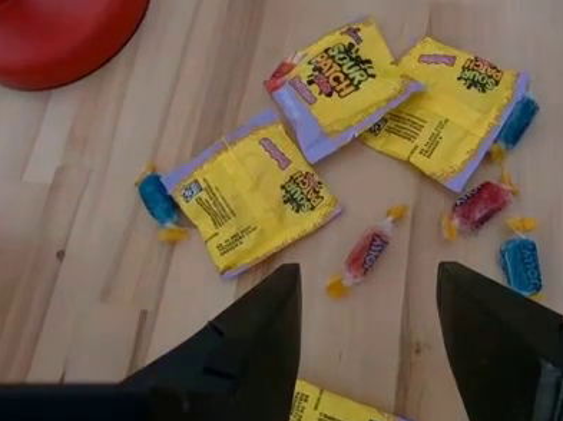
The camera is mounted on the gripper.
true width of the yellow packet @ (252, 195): 72 millimetres
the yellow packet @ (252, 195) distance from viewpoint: 263 millimetres
